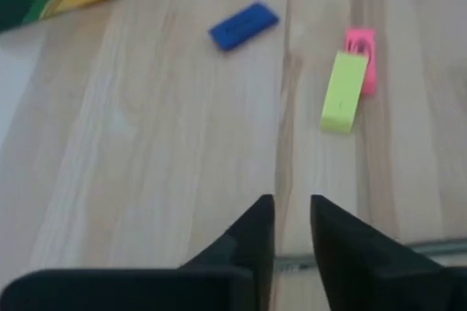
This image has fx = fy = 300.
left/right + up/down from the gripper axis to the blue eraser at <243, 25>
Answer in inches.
1.0in left / 2.8in up
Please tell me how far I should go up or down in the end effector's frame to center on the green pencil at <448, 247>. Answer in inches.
1.6in down
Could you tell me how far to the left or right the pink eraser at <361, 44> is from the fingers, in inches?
2.0in right
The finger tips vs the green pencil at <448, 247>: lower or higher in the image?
higher
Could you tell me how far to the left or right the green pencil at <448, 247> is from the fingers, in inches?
3.3in right
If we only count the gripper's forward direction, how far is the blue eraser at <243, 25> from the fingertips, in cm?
12.8cm
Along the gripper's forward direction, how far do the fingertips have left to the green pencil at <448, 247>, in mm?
30mm
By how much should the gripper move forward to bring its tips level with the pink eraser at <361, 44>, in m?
0.110m
